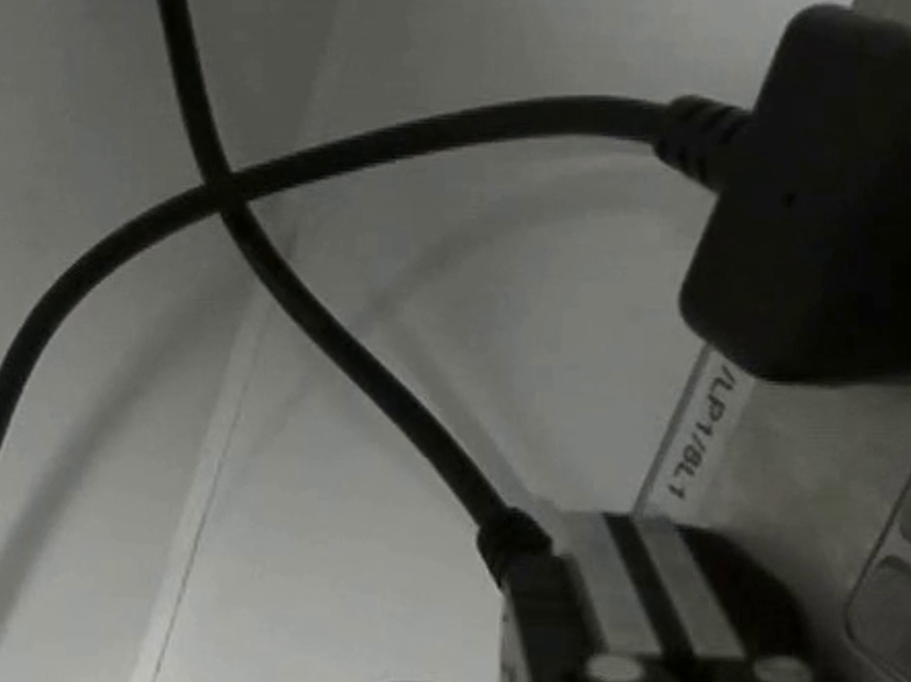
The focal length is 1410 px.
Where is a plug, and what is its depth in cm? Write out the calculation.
Location: (899, 258)
Edges: (874, 19), (886, 378)
Span in pixels = sqrt((886 - 874)**2 + (378 - 19)**2) = 359 px
True span ~ 4.6 cm
Depth = focal length * true span / span in pixels = 1410 * 4.6 / 359 = 18.1 cm
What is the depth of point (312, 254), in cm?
36.4
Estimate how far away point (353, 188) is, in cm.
34.8
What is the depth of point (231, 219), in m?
0.310
